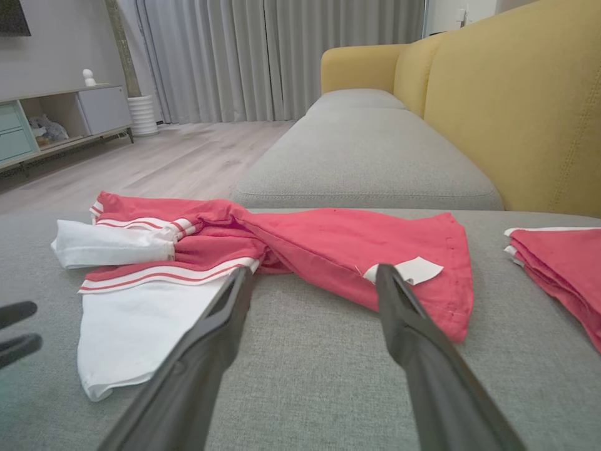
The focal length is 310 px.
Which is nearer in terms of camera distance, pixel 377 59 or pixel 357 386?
pixel 357 386

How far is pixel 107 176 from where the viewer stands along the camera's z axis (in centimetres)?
198.5

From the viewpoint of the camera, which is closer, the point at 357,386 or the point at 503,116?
the point at 357,386

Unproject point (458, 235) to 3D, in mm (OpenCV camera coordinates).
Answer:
(141, 9, 270)

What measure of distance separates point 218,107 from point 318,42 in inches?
51.52

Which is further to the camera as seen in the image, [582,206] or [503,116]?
[503,116]

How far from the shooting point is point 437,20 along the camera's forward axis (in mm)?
2483

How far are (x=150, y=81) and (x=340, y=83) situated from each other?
7.426ft

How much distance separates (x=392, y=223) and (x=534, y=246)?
0.405 ft

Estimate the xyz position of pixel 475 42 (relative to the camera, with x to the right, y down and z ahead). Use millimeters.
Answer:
(488, -510, 869)

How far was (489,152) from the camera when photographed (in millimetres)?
694

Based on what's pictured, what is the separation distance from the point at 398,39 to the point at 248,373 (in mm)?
3693

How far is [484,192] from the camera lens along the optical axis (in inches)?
22.44

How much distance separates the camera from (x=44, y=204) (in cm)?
161.2

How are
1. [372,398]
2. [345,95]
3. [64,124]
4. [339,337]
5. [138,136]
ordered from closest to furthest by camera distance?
[372,398], [339,337], [345,95], [64,124], [138,136]

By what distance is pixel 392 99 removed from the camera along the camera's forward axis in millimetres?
1839

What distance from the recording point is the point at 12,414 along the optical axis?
17.3 cm

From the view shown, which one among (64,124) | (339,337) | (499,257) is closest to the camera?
(339,337)

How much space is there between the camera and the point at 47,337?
0.225 meters

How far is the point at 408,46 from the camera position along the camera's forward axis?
2.237m

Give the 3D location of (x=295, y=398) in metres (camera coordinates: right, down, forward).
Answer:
(-0.003, 0.100, 0.171)

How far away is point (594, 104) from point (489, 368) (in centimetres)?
47.4

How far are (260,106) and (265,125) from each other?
0.395m
